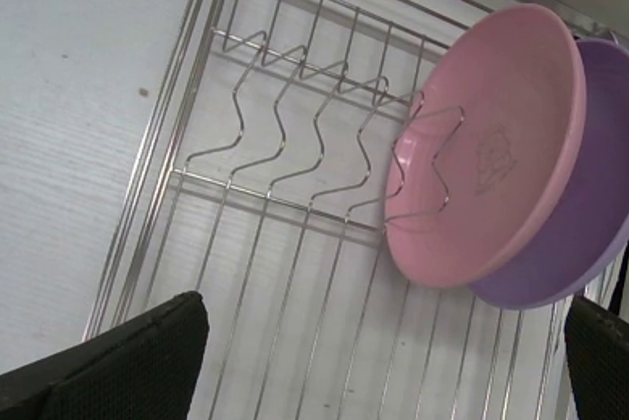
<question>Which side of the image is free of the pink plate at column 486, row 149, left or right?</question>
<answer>left</answer>
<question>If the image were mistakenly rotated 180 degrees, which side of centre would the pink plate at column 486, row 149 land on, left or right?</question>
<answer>left</answer>
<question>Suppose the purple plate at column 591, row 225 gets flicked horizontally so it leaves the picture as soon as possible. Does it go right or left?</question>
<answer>right</answer>
